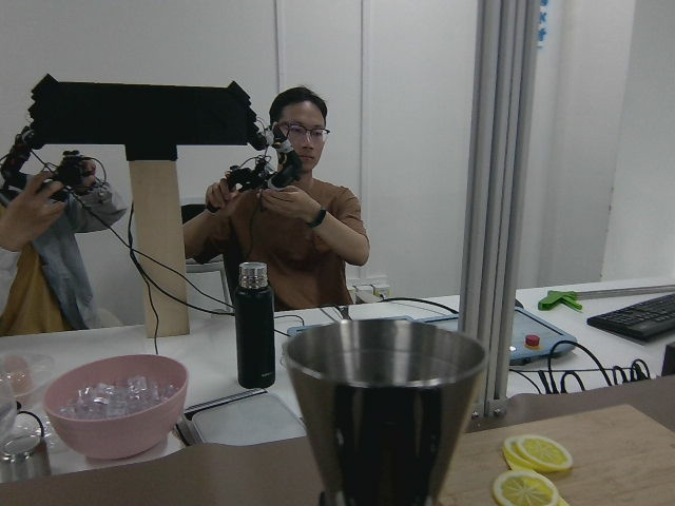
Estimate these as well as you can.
### How many m is the black bottle from the camera along each axis? The axes are x forward, y left, z up; give signed x, y, z.
(0.846, 0.144, -0.069)

